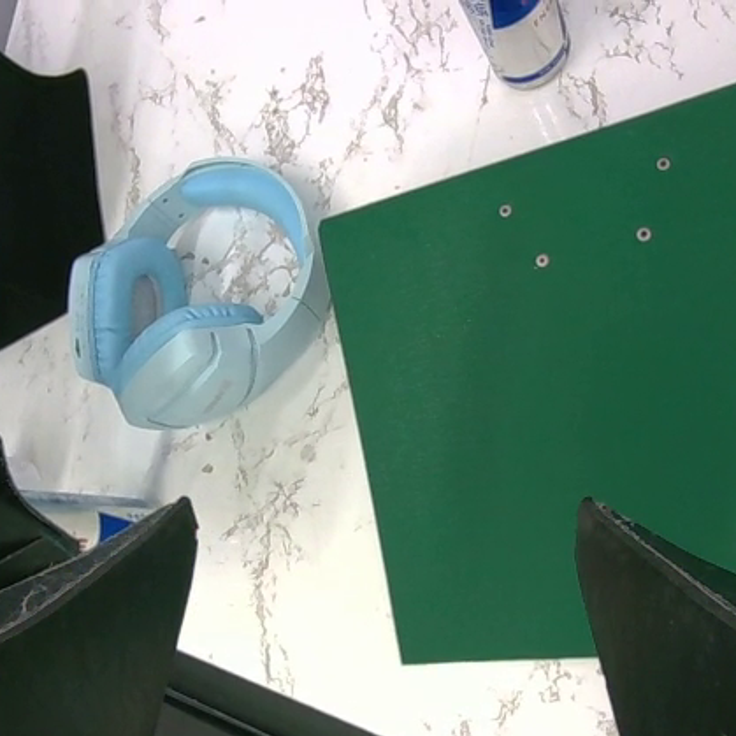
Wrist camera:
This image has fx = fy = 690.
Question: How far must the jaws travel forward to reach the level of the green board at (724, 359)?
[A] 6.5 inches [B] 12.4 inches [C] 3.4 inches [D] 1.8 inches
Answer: A

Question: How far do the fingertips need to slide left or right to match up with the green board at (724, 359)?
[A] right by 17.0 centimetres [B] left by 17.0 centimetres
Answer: A

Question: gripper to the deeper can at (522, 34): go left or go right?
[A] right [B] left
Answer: A

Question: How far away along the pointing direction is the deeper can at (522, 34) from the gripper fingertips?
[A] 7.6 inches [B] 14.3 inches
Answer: B

